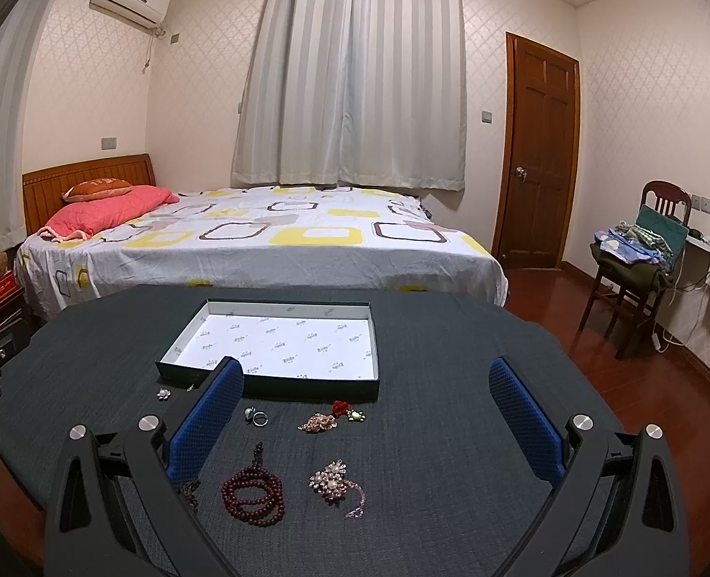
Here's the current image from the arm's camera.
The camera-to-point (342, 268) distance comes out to 29.0 inches.
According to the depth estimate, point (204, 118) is 70.1 inches from the camera.
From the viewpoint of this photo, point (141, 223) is 42.5 inches away.
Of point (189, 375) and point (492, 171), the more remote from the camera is point (492, 171).
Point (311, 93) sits 66.3 inches from the camera.
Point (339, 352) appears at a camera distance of 18.3 inches.
